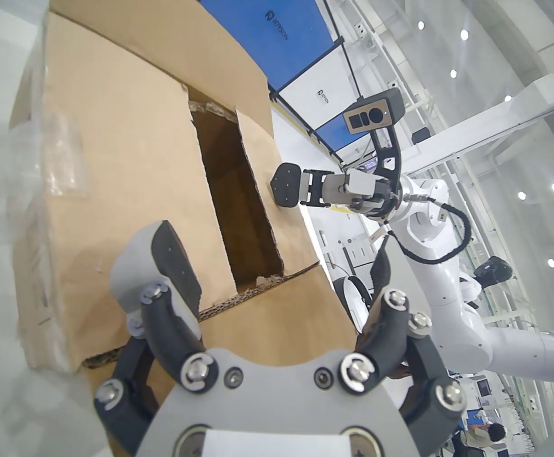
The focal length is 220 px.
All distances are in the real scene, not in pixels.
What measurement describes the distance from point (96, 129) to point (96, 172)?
0.033m

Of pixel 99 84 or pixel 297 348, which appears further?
pixel 297 348

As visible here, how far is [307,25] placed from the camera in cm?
224.7

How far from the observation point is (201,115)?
0.892 ft

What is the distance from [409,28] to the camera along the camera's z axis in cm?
459.5

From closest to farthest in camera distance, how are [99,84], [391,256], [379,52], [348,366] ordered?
[348,366] → [391,256] → [99,84] → [379,52]

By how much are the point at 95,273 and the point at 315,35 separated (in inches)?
128.74

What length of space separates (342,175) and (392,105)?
0.089m

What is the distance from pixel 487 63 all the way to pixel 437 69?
3.895ft

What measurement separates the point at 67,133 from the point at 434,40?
23.241ft

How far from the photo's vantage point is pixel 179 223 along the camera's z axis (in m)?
0.166

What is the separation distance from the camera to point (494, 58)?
3.446 meters

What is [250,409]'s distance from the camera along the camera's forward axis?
0.053m

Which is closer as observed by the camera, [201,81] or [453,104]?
[201,81]

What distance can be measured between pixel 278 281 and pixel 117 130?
194 mm

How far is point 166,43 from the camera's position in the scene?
8.31 inches

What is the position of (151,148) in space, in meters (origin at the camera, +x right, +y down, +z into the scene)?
(-0.099, -0.063, 0.165)

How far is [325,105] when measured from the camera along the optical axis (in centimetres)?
366.0

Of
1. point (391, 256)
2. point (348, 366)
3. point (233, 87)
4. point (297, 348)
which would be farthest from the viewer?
point (233, 87)

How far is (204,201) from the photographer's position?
0.640ft

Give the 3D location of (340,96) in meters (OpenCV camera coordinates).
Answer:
(1.068, -2.222, 3.526)

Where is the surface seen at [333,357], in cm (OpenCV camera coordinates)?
(1.7, 3.9, 6.3)

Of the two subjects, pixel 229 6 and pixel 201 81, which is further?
pixel 229 6
